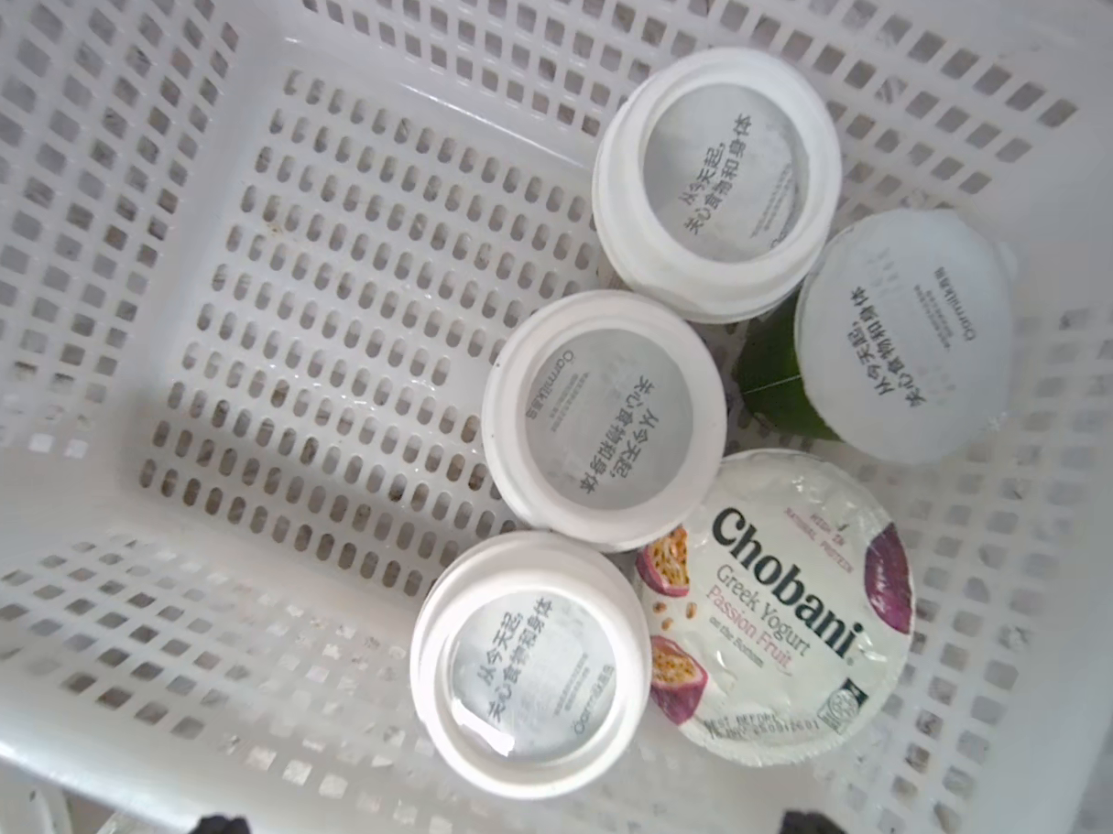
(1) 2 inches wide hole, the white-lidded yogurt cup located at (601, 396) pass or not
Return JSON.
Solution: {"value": false}
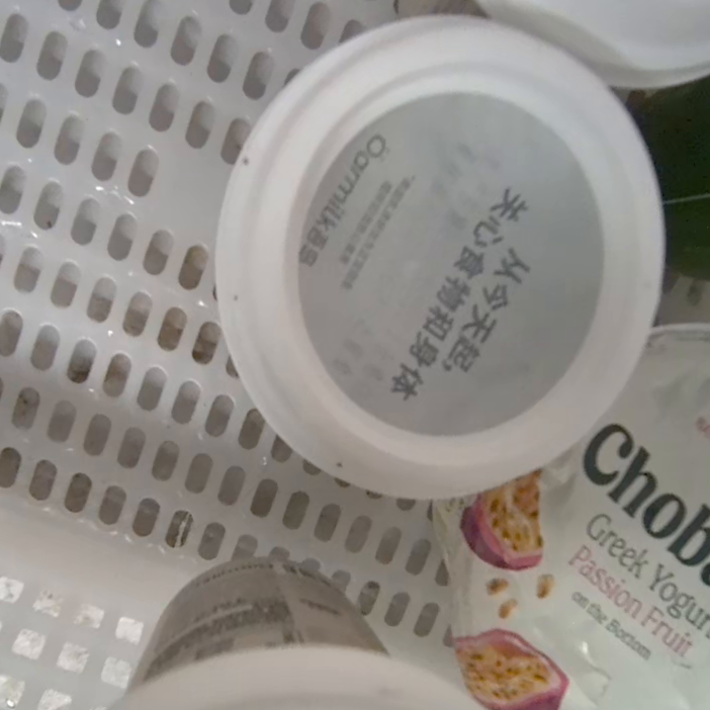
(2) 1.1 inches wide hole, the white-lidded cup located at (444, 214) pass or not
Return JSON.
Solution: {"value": false}
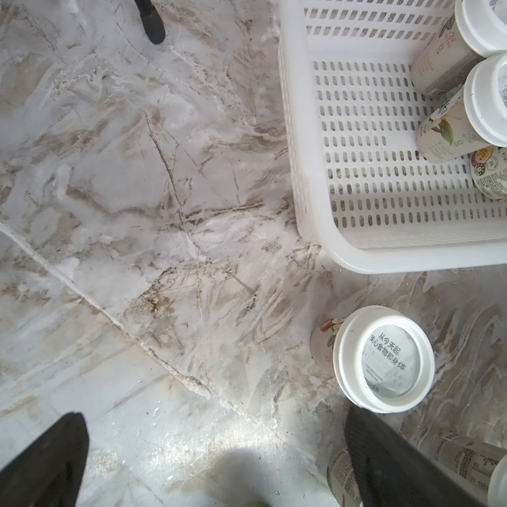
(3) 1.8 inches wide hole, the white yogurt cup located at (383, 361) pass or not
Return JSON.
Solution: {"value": false}
